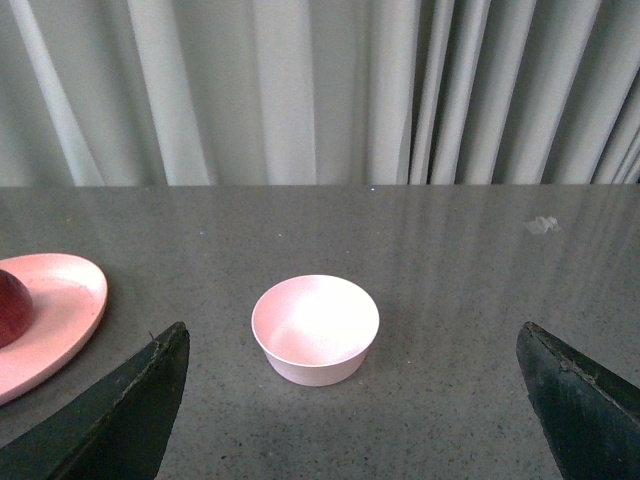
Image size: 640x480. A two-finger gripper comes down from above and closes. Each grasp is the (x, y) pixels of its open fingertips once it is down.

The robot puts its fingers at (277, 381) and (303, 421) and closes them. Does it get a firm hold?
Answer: No

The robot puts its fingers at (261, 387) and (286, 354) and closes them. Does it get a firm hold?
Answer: Yes

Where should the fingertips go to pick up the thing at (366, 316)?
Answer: [[351, 334], [386, 334]]

